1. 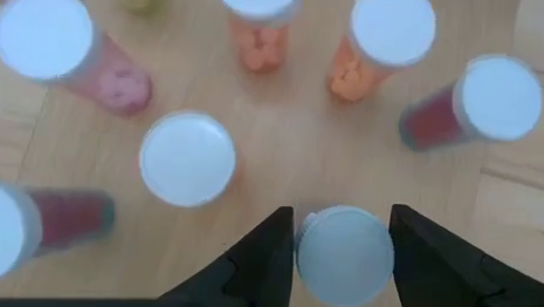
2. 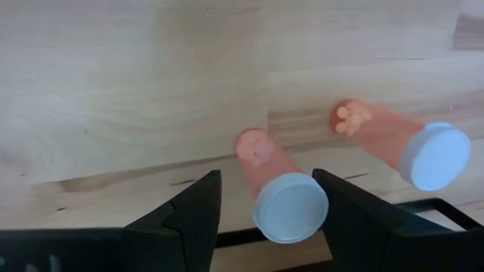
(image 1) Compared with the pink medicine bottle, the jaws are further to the right in the image.
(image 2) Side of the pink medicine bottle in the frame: right.
